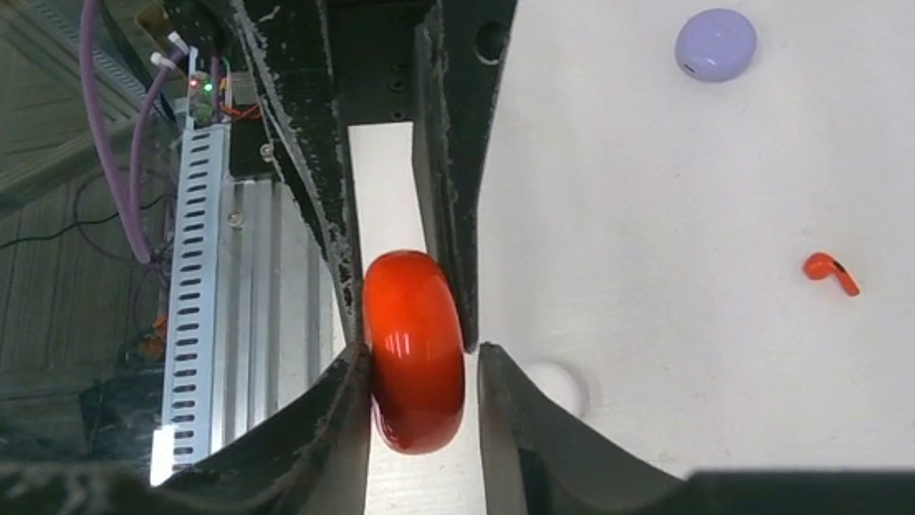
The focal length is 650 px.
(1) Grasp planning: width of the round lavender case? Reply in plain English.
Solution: Something like 4.9 centimeters.
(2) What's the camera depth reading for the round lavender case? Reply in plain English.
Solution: The round lavender case sits about 41.8 centimeters away.
